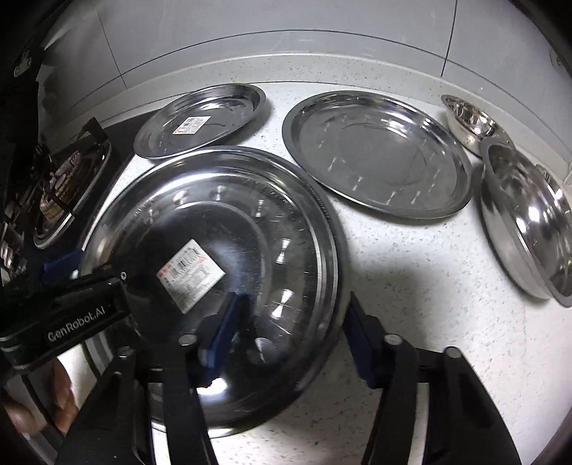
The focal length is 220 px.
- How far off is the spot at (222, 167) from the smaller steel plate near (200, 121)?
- They're about 13.7 centimetres apart.
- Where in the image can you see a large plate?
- (214, 279)
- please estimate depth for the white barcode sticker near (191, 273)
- The depth is 14.4 centimetres.
